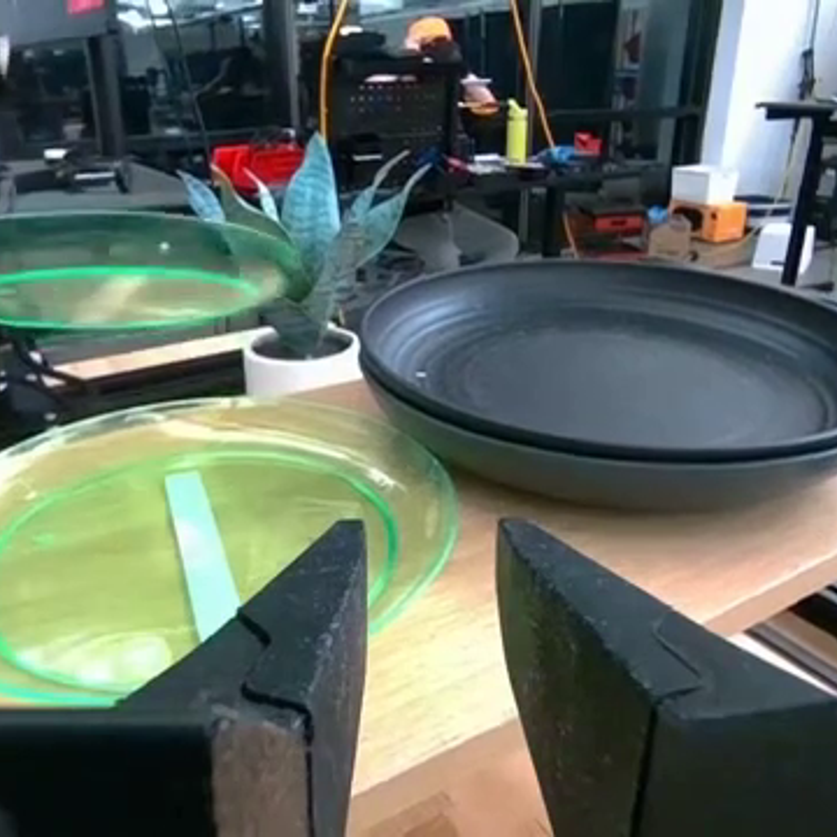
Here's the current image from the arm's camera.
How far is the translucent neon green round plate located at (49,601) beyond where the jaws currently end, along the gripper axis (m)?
0.082
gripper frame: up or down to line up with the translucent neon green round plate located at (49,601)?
down
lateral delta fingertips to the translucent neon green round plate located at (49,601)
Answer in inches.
left: 3.9
